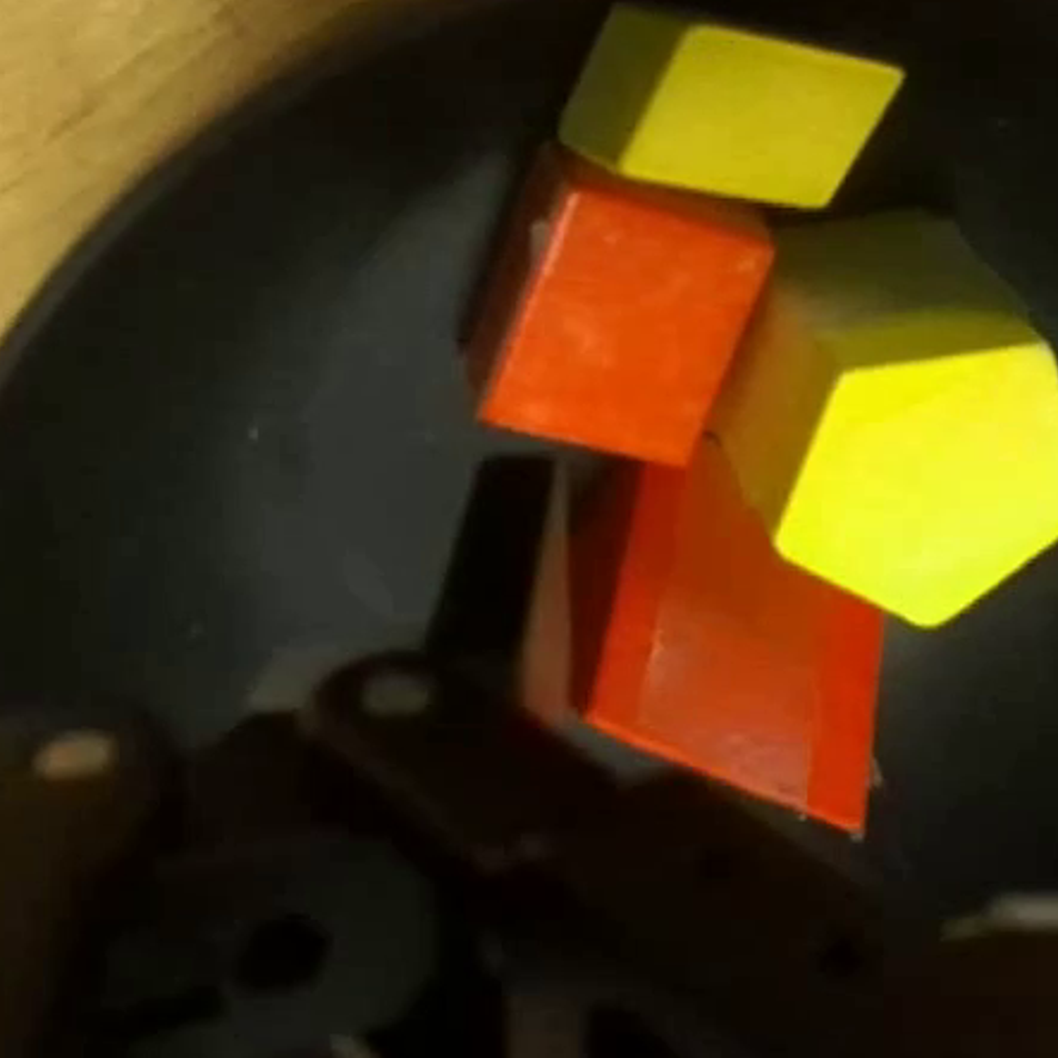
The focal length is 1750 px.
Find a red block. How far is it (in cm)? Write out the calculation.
Position in the image: (629, 273)
Edge pixels: (576, 445), (653, 189)
Apparent span = sqrt((653 - 576)**2 + (445 - 189)**2) = 267 px
Real span ~ 3.2 cm
Distance = focal length * real span / apparent span = 1750 * 3.2 / 267 = 21.0 cm
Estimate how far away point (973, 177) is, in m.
0.217
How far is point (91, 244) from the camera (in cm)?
14.5
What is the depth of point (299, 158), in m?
0.192
